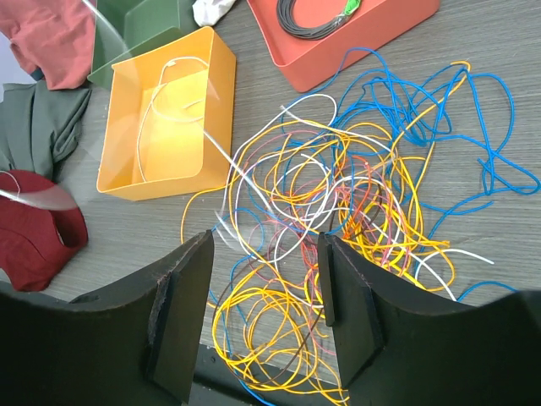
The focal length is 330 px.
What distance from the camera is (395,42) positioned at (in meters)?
0.366

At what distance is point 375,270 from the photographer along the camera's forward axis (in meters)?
0.099

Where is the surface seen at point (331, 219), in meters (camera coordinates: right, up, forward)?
(0.063, -0.018, 0.349)

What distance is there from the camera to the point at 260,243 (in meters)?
0.382

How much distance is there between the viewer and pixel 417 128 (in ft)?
1.095

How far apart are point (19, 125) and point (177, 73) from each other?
316 mm

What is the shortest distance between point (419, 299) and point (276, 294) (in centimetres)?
29.2

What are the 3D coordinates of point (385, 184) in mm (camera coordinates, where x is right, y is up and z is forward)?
(103, 16, 298)

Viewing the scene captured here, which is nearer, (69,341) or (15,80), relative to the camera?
(69,341)

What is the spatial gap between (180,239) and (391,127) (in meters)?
0.292

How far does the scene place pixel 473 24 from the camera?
332mm

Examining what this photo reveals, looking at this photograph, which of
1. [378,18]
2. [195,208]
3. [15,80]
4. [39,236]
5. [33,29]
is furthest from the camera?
[15,80]

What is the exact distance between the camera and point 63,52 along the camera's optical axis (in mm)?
589

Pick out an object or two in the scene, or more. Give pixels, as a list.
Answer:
- cables (338, 202)

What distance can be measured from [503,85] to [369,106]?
0.122 m

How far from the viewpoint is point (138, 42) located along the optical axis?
58.5cm

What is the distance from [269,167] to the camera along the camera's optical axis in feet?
1.315

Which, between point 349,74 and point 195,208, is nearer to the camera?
point 349,74
